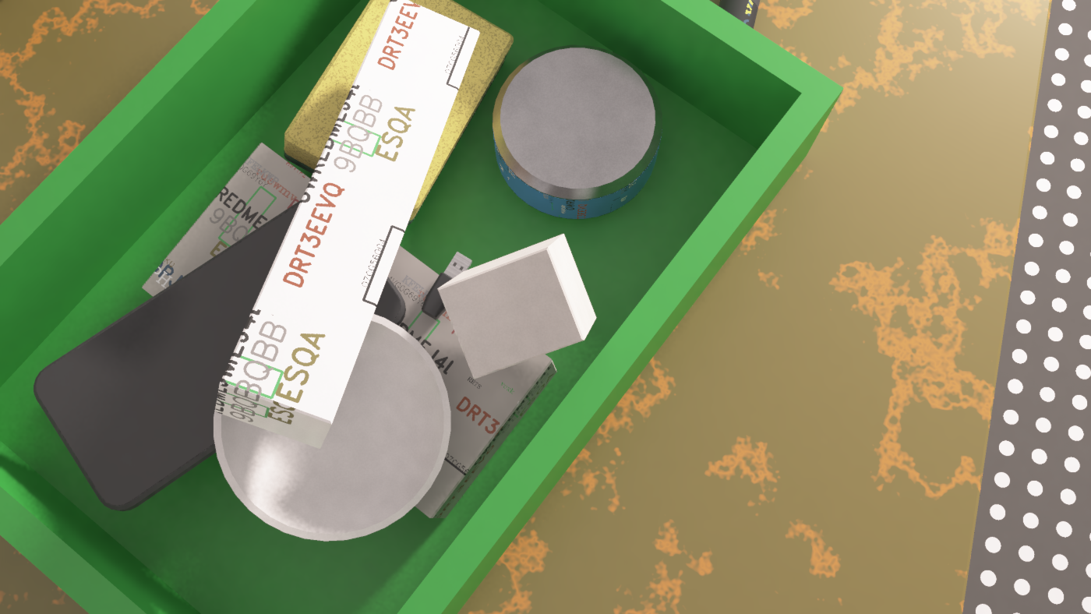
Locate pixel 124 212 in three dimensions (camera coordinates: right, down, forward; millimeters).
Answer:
(-206, -46, 523)

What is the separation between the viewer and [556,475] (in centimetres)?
48.6

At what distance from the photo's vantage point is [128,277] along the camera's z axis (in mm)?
543

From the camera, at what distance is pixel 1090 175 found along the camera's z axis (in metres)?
1.426

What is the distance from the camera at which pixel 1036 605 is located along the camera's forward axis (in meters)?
1.270

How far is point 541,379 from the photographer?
1.607ft

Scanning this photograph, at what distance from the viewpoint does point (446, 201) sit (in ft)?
1.817

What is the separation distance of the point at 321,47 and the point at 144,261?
0.485 ft

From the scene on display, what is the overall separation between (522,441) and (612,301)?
0.275 feet

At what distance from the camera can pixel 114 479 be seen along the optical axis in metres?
0.459

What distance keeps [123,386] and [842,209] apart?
0.361 meters

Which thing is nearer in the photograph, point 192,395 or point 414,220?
point 192,395

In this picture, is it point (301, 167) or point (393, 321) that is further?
point (301, 167)

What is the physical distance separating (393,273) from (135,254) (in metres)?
0.148

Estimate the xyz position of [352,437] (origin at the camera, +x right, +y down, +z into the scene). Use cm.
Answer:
(-8.6, 5.8, 47.3)

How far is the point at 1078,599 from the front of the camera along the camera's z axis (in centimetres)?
127.2
